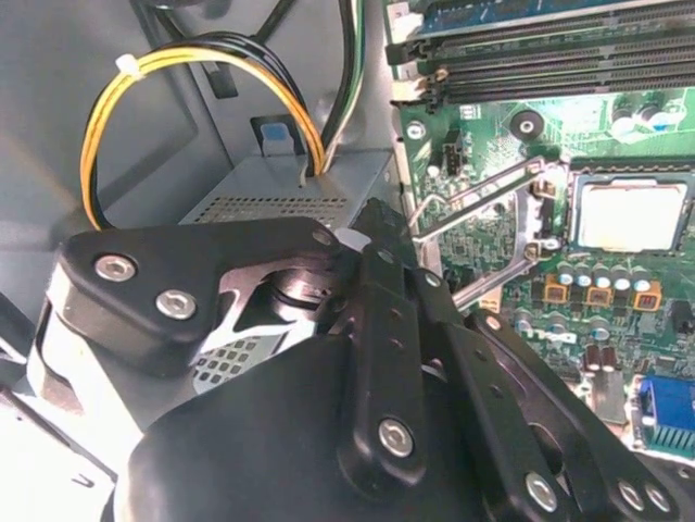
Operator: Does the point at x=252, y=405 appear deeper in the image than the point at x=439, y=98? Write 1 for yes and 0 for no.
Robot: 0
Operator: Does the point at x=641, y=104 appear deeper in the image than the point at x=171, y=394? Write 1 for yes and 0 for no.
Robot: 1
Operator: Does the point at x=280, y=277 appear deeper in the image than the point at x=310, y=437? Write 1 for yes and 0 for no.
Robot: 1
